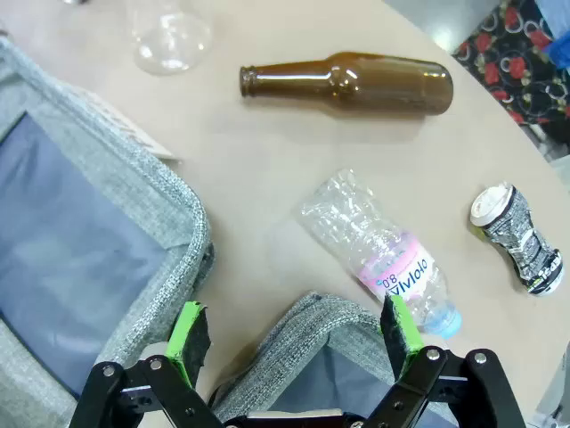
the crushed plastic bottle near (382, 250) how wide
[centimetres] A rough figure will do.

6

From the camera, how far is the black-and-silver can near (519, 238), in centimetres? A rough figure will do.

26

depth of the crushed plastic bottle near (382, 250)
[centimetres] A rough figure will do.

23

